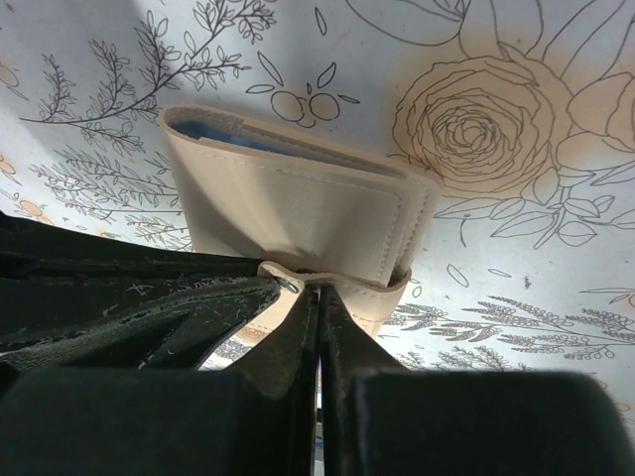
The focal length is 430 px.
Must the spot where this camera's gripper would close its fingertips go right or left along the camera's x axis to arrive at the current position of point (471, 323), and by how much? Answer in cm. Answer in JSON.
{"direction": "right", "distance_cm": 5.8}

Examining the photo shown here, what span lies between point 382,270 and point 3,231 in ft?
0.326

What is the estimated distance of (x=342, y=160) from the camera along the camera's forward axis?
11.7cm

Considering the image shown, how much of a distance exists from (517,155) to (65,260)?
0.113 m

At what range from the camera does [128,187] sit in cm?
17.1

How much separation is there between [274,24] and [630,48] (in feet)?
0.236

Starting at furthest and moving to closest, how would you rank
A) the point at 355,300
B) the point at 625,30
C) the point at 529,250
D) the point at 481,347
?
the point at 481,347
the point at 355,300
the point at 529,250
the point at 625,30

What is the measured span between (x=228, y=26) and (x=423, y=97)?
0.049 m

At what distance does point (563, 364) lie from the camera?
164 mm

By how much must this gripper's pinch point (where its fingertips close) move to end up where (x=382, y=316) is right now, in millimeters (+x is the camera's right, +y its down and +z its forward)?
(22, 8, 4)

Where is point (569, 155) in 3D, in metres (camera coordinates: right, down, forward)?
(0.058, -0.019, 0.098)

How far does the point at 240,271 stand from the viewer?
14.0 centimetres

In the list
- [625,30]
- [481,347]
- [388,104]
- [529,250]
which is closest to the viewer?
[625,30]

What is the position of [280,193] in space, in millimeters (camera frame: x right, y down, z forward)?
(-10, -12, 119)

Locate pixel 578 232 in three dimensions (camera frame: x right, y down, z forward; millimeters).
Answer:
(70, -1, 114)

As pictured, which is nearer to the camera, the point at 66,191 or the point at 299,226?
the point at 299,226

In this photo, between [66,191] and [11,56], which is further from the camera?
[66,191]

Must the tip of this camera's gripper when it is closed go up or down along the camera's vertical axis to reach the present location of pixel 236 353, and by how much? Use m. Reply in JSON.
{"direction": "down", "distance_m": 0.056}

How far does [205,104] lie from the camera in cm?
12.4

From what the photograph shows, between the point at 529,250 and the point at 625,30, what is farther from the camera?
the point at 529,250

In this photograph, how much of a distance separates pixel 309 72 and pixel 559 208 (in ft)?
0.239

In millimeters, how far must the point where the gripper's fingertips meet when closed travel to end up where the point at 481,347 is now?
75

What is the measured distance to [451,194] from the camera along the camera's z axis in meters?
0.119

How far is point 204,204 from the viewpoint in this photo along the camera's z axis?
0.437 feet

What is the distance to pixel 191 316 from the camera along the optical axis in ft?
0.421

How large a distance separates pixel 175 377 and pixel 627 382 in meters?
0.185

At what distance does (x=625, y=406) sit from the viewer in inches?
6.75
